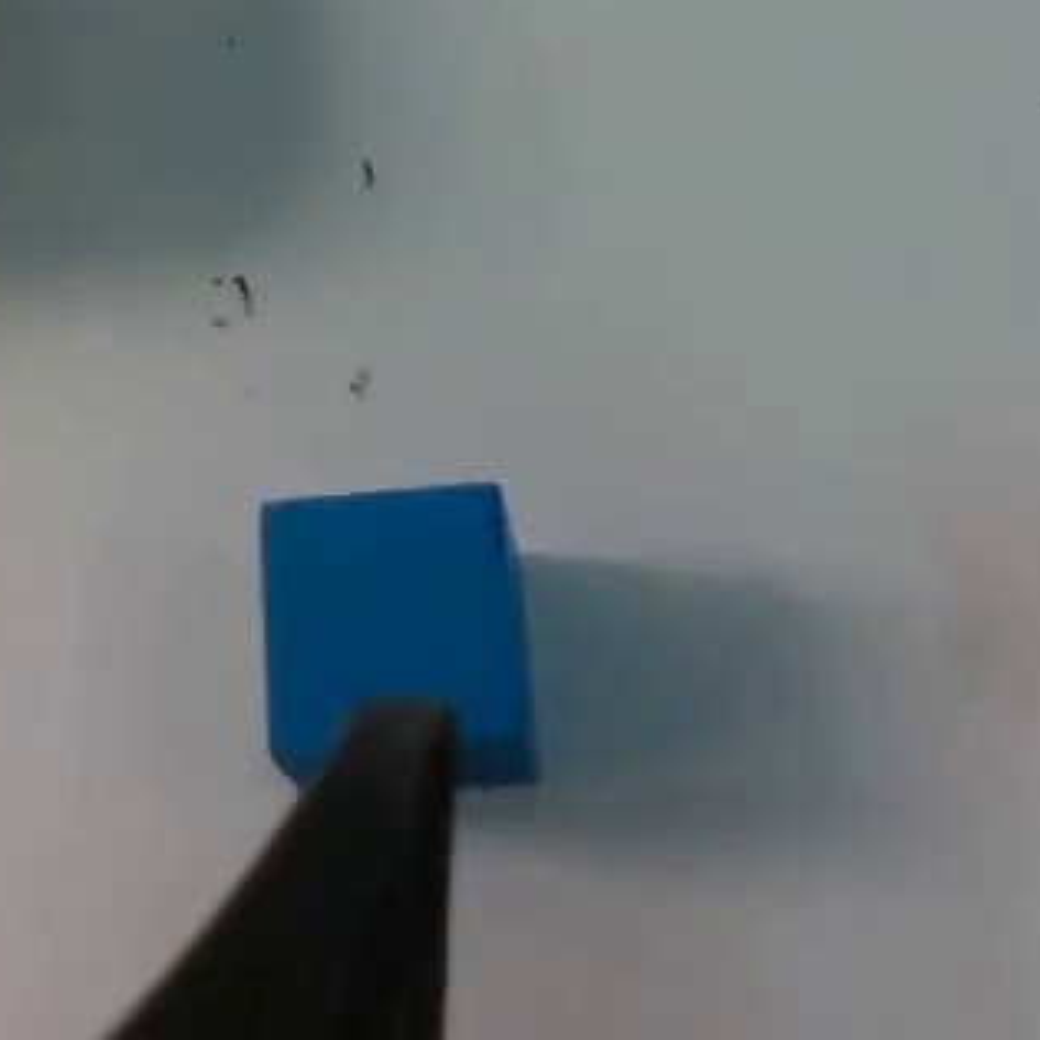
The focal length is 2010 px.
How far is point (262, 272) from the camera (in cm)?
47.7
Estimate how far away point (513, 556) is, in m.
0.412
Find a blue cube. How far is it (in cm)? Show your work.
Location: (391, 586)
Opposite edges: (264, 646), (524, 633)
Size in the image = sqrt((524 - 264)^2 + (646 - 633)^2) = 260 px
Real size ≈ 5.0 cm
Depth = focal length * real size / size in the image = 2010 * 5.0 / 260 = 38.7 cm
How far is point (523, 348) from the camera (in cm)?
46.3
